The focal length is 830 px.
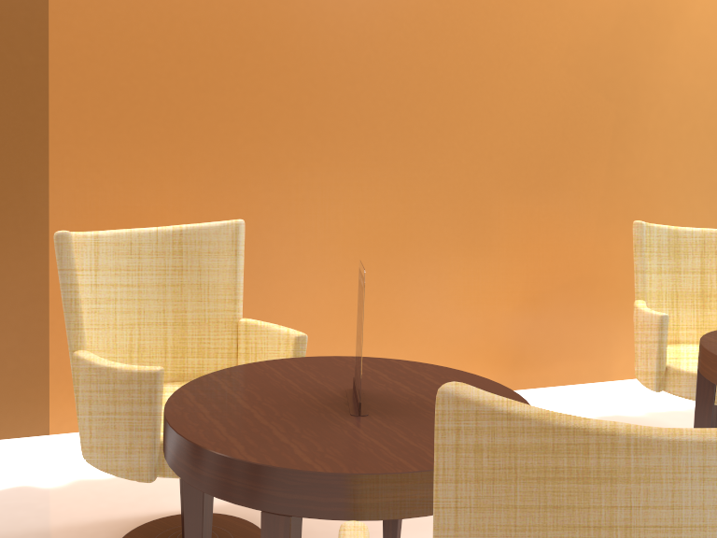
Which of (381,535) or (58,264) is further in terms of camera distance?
(381,535)

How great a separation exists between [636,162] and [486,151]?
899mm

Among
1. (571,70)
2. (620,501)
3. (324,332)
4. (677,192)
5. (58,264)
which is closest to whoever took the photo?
(620,501)

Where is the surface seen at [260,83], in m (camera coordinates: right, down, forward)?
(-0.41, -0.77, 3.45)

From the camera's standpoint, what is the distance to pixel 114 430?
2.32 metres

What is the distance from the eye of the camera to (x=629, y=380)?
458 cm

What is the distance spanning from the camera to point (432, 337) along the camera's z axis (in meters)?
3.94

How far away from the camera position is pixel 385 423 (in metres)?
1.86

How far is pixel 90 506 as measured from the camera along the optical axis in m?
2.96

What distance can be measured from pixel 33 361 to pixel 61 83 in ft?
3.54

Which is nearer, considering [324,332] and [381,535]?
[381,535]

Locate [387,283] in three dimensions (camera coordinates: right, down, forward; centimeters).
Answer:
(14, 7, 381)

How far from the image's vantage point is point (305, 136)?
3.55 metres

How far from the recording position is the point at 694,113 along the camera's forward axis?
433 centimetres

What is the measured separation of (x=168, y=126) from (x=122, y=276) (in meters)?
0.84

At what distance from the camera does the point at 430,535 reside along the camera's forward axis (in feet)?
9.23

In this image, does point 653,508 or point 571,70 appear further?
point 571,70

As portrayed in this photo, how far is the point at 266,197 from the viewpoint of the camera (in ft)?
11.6

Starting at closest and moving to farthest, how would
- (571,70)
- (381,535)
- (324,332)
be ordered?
(381,535)
(324,332)
(571,70)

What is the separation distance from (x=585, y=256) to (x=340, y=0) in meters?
1.79

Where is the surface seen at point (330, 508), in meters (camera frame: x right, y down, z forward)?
(-0.05, 0.45, 1.59)

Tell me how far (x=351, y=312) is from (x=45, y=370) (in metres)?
1.29

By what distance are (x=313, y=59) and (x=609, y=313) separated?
2050 mm
